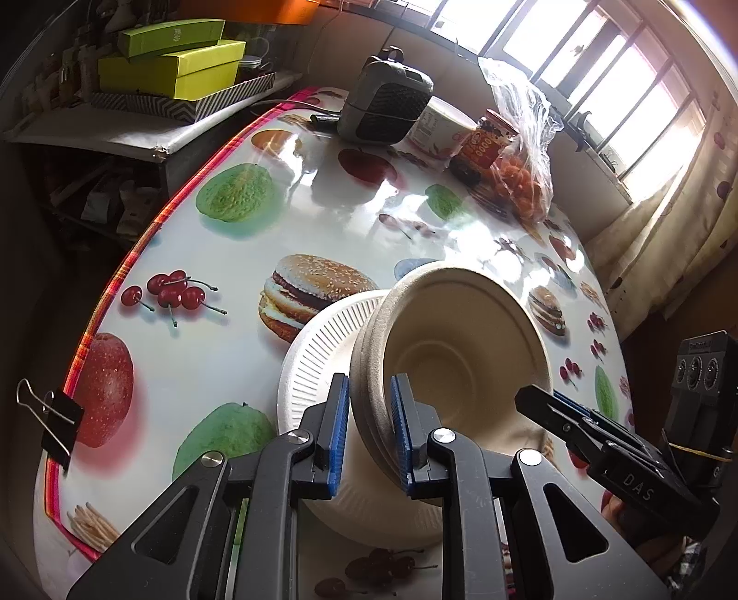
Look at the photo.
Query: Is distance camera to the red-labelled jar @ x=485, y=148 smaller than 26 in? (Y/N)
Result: Y
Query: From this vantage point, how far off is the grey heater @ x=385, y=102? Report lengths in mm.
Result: ~293 mm
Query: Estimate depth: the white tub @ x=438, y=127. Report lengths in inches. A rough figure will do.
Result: ~15 in
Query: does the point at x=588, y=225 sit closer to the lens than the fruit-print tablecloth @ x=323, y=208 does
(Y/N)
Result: N
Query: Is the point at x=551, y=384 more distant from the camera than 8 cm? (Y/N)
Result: Y
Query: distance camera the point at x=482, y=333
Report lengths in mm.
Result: ~180 mm
